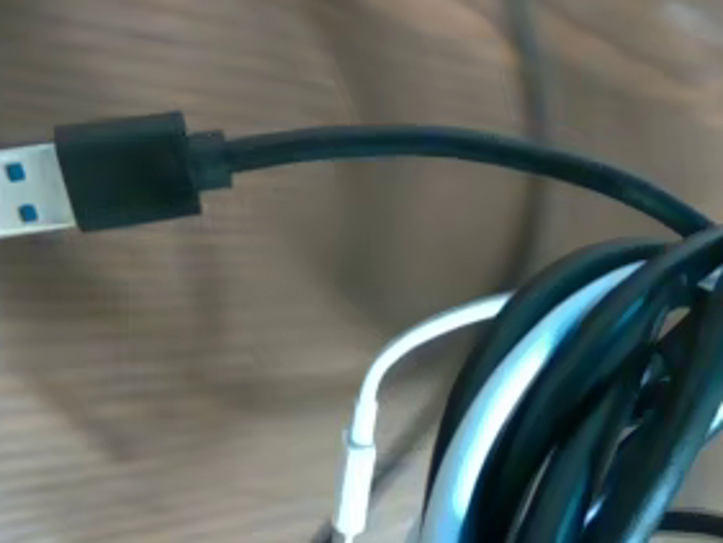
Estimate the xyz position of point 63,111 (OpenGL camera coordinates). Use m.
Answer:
(-0.062, 0.033, -0.182)

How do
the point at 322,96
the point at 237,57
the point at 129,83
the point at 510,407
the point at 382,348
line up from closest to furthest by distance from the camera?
the point at 510,407 < the point at 129,83 < the point at 237,57 < the point at 322,96 < the point at 382,348

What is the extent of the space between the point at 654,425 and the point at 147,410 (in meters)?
0.144

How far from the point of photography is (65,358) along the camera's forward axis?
185 mm

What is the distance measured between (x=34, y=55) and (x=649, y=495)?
15.1 centimetres

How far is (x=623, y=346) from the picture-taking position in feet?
0.280

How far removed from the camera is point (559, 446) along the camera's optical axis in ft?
0.265

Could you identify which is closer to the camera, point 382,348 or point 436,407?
point 382,348

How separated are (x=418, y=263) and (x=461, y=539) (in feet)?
0.637

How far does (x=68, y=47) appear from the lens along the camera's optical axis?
0.182m

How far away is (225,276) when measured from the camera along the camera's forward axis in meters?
0.213

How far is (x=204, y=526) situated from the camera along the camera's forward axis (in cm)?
21.4

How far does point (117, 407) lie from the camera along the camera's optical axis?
19.4 centimetres

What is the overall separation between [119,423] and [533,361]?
0.136 metres

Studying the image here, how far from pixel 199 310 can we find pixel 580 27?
20.0 centimetres

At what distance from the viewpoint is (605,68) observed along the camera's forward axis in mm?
344

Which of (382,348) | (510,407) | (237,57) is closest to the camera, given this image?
(510,407)

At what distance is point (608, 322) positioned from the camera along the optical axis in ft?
0.280

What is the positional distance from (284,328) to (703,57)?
0.293 metres

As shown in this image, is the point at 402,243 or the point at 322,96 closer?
the point at 322,96

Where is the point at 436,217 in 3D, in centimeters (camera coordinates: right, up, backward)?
(2.5, 1.7, -27.2)

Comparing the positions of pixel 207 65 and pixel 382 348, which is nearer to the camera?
pixel 207 65

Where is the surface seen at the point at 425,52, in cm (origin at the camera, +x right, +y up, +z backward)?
(2.0, 6.7, -26.3)
